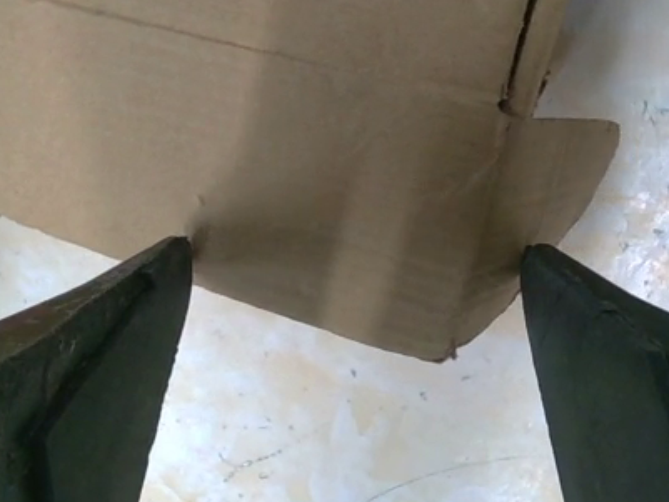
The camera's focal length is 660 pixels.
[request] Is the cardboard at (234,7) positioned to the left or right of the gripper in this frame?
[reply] left
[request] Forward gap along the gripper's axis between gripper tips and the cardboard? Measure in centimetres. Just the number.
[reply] 2.8
